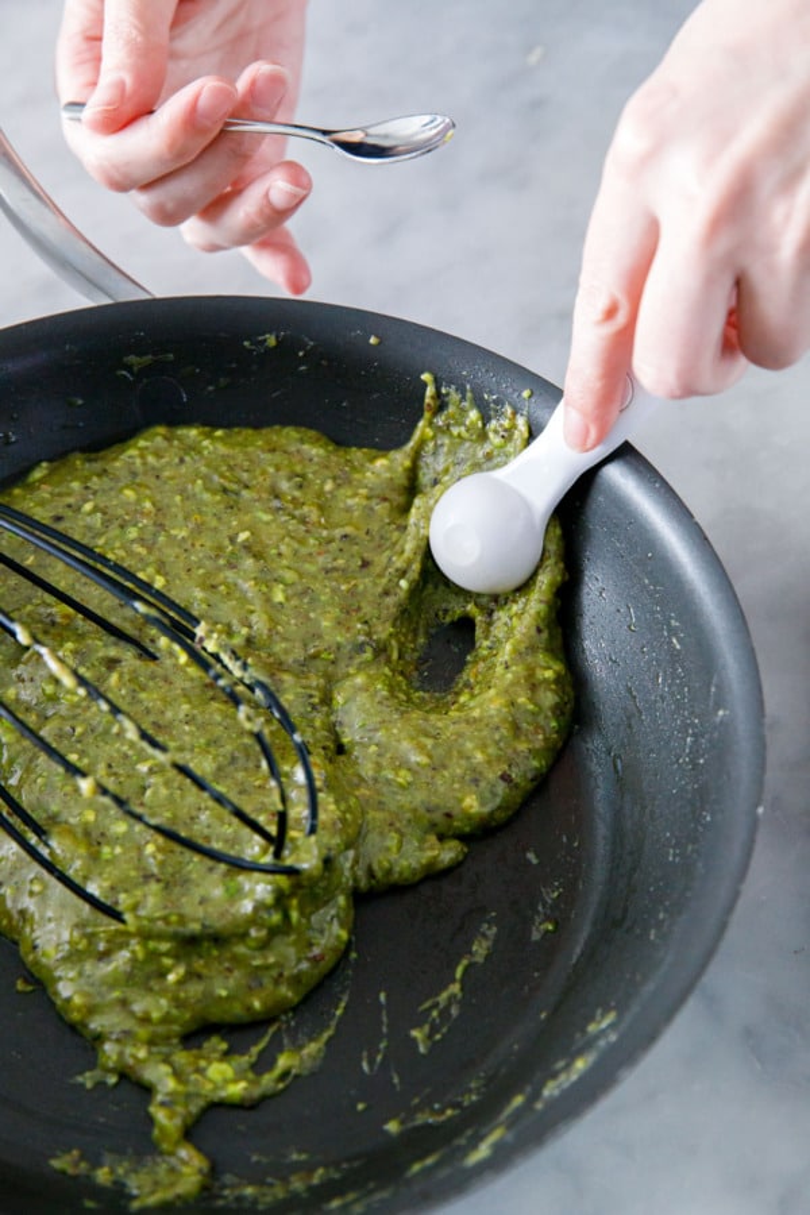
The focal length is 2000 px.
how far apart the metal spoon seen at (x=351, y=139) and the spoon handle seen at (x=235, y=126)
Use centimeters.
3.8 cm
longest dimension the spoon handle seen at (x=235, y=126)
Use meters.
0.081 m
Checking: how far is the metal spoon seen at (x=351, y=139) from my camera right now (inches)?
23.9 in
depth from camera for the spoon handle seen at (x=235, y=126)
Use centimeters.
59.0 cm
